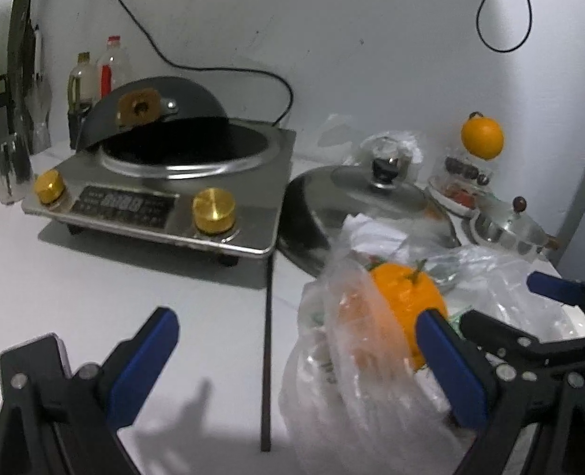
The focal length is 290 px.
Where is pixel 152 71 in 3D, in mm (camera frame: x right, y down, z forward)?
(-345, -404, 559)

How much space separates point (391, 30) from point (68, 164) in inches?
25.95

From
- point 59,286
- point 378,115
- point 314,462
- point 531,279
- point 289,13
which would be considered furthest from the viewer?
point 378,115

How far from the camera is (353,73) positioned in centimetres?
54.9

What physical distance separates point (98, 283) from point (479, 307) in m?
0.43

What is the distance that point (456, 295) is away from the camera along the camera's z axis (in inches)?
12.38

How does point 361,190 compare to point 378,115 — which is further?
point 378,115

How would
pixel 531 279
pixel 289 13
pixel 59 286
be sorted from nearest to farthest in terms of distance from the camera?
pixel 531 279 < pixel 59 286 < pixel 289 13

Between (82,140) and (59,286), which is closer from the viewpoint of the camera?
(59,286)

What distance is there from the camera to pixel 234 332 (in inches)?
9.64

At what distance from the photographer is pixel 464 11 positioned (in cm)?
41.9

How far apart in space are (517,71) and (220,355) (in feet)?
2.80

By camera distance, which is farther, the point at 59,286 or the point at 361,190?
the point at 361,190

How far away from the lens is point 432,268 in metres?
0.27

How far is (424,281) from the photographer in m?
0.20

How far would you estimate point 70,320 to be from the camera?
210 millimetres

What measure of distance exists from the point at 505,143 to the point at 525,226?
0.31m

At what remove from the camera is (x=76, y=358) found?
182mm

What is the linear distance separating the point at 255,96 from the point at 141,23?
370 mm

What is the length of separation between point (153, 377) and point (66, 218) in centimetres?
26.2

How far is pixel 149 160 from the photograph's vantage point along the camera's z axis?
30.6 centimetres

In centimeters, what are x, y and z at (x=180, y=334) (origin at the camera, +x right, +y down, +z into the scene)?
(-9.9, 8.7, 23.2)

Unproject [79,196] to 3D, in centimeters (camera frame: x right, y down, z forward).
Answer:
(-24.1, -4.4, 25.8)
